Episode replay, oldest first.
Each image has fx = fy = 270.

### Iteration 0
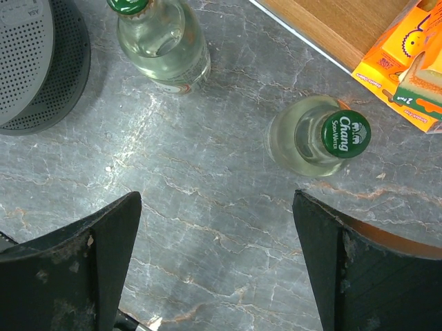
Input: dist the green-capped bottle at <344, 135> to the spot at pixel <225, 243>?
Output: ~22.3 centimetres.
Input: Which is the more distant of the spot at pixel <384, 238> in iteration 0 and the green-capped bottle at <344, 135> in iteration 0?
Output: The green-capped bottle at <344, 135> in iteration 0.

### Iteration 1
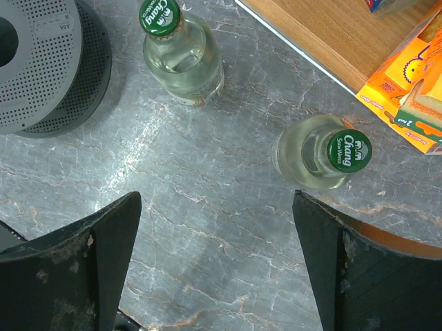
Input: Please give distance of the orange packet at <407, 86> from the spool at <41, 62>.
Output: ~37.7 centimetres.
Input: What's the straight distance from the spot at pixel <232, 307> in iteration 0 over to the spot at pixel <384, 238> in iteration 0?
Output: ~29.8 centimetres.
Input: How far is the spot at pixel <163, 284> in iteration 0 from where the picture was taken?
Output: ~33.9 centimetres.
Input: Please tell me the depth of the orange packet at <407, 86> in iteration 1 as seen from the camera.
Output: ~26.5 centimetres.
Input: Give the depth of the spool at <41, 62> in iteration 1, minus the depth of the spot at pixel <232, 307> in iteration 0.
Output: -5.2 centimetres.
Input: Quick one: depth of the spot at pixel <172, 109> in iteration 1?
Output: ~34.0 centimetres.
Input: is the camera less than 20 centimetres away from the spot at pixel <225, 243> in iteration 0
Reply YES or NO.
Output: NO.
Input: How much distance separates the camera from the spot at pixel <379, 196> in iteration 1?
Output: ~32.3 centimetres.
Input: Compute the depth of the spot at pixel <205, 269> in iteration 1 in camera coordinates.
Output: ~34.3 centimetres.
